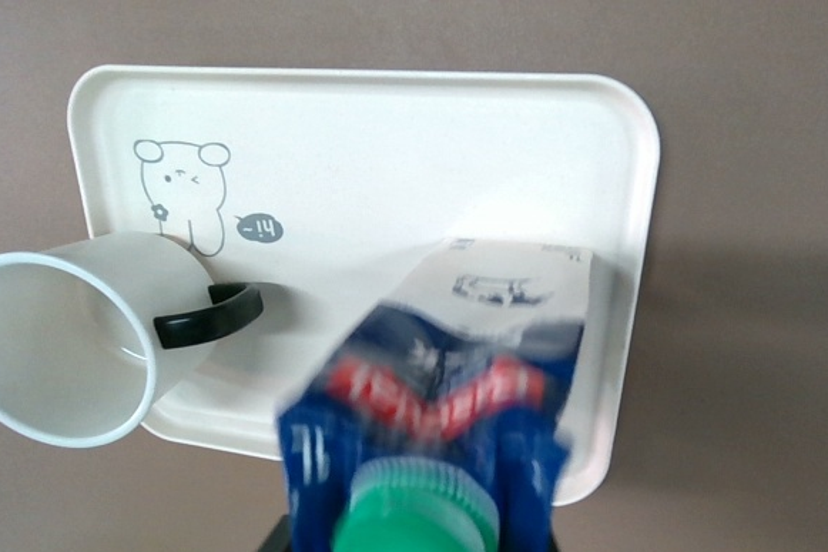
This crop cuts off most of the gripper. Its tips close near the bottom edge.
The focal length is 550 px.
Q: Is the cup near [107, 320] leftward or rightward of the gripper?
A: left
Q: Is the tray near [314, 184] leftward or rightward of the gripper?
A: left
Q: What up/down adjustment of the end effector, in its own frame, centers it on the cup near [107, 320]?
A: up: 5.6 cm
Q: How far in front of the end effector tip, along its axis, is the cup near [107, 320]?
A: about 16.0 cm
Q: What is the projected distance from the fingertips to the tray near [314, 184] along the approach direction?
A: about 13.7 cm
